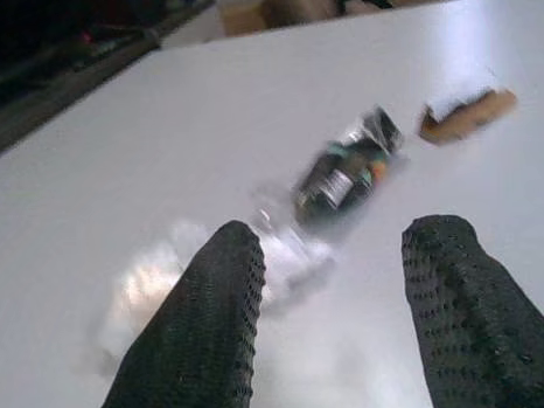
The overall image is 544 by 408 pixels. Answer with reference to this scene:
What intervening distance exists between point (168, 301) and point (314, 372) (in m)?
0.179

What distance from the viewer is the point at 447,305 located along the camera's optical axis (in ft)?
0.242

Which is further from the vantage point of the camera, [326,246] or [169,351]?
[326,246]

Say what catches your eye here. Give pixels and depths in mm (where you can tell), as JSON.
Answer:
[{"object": "dark wrapper", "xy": [346, 166], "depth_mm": 339}, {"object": "tissue", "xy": [167, 276]}]

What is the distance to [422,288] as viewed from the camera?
88mm

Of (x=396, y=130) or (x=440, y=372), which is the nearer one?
(x=440, y=372)

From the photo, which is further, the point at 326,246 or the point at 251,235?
the point at 326,246

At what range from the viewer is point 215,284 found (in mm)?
75

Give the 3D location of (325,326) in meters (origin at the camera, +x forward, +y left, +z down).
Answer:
(0.257, -0.029, 0.066)

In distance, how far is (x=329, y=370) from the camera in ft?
0.765

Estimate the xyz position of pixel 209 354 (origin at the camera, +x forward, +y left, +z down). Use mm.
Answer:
(64, 8, 20)

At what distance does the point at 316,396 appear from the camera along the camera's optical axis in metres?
0.223

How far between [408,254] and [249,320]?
0.128ft

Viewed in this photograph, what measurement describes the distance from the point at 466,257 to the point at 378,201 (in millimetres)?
265

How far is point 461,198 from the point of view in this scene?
316 millimetres

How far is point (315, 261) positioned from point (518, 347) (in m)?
0.227

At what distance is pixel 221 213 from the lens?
0.375 m

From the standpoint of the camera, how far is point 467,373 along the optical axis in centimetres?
6.6
